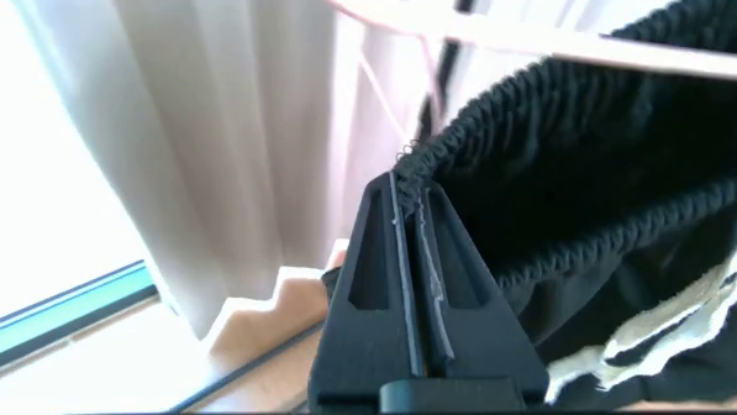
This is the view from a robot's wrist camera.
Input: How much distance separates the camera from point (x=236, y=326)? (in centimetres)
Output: Looks like 111.9 centimetres.
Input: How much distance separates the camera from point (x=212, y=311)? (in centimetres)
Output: Looks like 108.1 centimetres.
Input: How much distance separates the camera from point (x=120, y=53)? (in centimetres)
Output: Looks like 50.6 centimetres.
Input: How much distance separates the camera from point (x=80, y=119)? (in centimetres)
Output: Looks like 50.7 centimetres.
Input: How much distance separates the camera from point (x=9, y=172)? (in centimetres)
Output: Looks like 75.1 centimetres.
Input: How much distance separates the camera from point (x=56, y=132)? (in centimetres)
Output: Looks like 73.3 centimetres.
